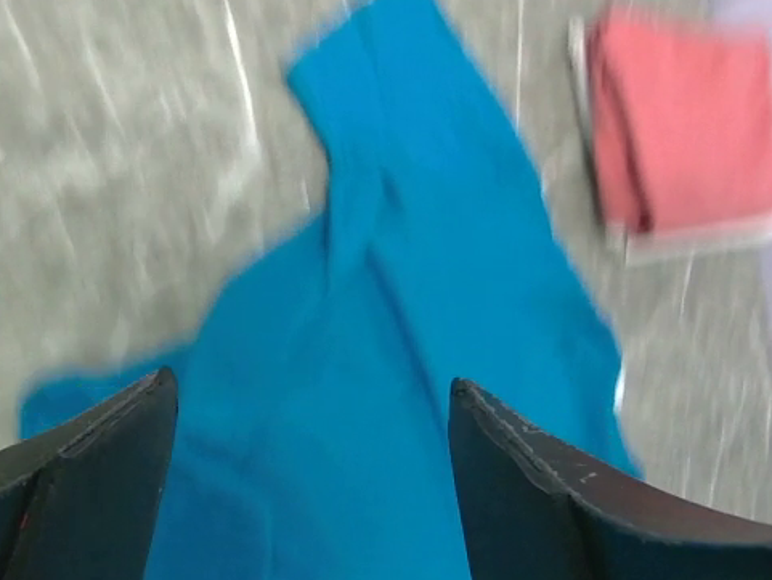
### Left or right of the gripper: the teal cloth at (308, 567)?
Pretty sure it's left.

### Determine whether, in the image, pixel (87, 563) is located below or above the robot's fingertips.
In the image, pixel (87, 563) is below the robot's fingertips.

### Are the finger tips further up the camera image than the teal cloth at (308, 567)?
Yes.

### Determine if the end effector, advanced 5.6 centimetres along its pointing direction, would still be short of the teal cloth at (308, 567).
no

